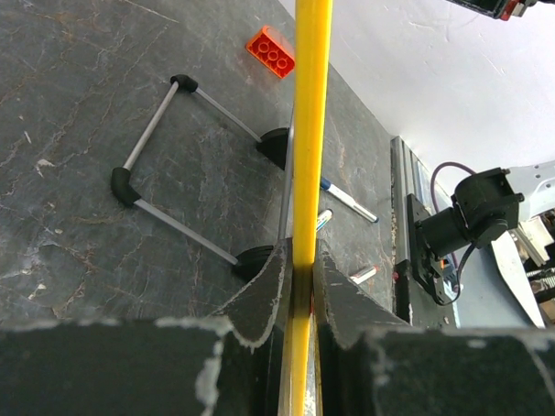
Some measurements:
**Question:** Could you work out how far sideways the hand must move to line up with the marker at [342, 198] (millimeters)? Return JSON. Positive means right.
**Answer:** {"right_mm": 41}

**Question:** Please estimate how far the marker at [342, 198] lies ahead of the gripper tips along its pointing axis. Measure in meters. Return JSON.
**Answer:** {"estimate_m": 0.218}

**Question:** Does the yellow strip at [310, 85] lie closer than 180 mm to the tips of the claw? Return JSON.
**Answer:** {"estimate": true}

